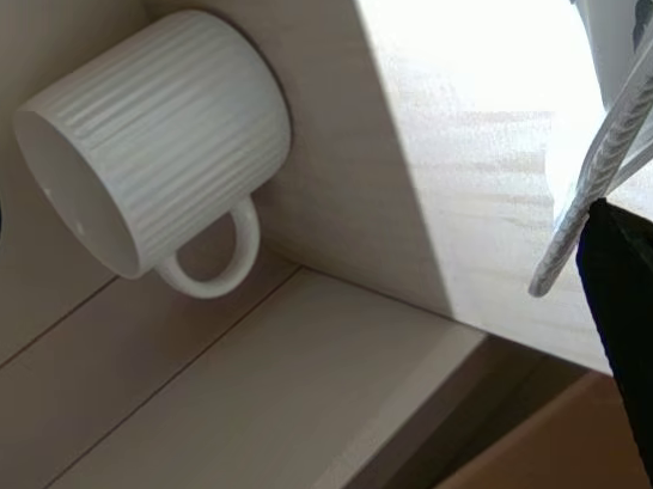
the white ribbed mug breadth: 12 centimeters
